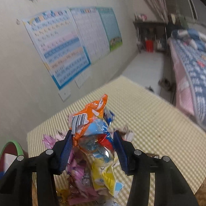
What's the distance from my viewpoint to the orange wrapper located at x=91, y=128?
108 mm
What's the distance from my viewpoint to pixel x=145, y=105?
333 mm
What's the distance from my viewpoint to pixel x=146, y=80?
1213 mm
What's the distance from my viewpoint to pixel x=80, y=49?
748 mm
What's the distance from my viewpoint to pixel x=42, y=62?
520 mm
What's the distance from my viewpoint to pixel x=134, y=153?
73 mm
